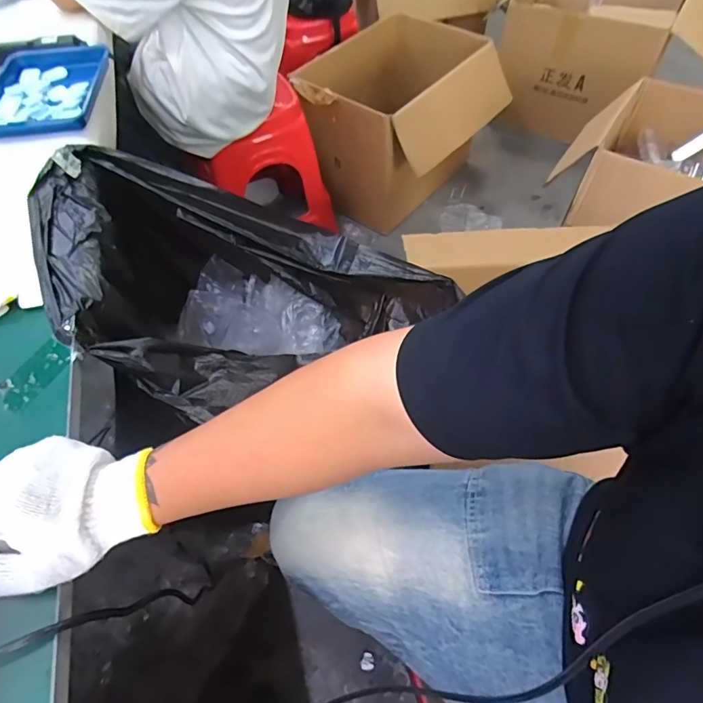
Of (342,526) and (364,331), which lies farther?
(364,331)

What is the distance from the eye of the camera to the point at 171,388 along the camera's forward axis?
51.5 cm

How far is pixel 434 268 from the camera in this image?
906mm

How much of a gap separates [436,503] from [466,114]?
1.381 m

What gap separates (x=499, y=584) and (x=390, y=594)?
11.6cm

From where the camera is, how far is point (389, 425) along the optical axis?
0.320 m

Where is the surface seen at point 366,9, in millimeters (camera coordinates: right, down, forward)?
(61, -1438, 1944)

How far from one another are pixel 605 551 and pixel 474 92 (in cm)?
146.5

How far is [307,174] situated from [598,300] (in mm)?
1187

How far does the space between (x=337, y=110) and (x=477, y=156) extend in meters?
0.640

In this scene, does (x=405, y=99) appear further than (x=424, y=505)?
Yes

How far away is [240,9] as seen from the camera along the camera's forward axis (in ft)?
2.832

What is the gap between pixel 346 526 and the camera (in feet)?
1.742

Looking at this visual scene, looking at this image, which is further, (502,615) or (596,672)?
(502,615)

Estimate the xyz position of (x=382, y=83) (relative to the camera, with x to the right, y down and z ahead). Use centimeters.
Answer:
(9.7, -86.7, 150.2)

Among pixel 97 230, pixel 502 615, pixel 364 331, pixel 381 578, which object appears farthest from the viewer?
pixel 364 331

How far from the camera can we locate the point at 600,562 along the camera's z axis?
0.935 feet

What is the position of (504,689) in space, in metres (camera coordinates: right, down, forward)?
(0.132, 0.291, 0.408)

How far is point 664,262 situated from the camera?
0.642ft

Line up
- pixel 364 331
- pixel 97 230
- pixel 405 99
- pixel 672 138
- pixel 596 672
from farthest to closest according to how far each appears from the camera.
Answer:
pixel 405 99 → pixel 672 138 → pixel 364 331 → pixel 97 230 → pixel 596 672

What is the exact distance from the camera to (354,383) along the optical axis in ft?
1.052

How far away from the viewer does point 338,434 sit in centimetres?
32.7

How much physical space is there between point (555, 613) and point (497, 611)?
5.3 centimetres
